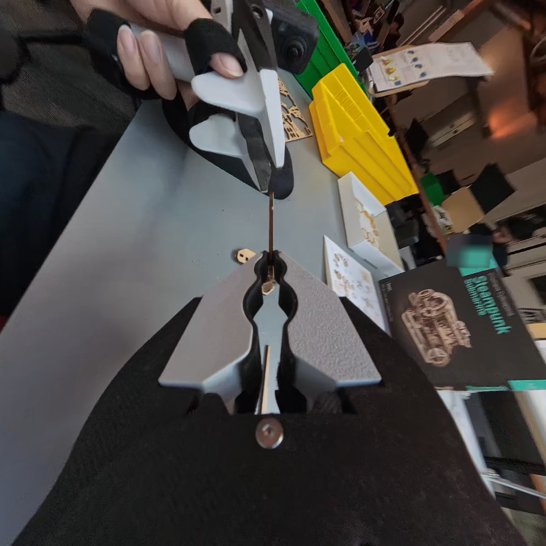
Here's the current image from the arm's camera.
Q1. Report the depth difference of the cut-out wooden sheet seen at 292,118 with respect to the black kit box seen at 443,325.
A1. The cut-out wooden sheet seen at 292,118 is farther by 10.7 centimeters.

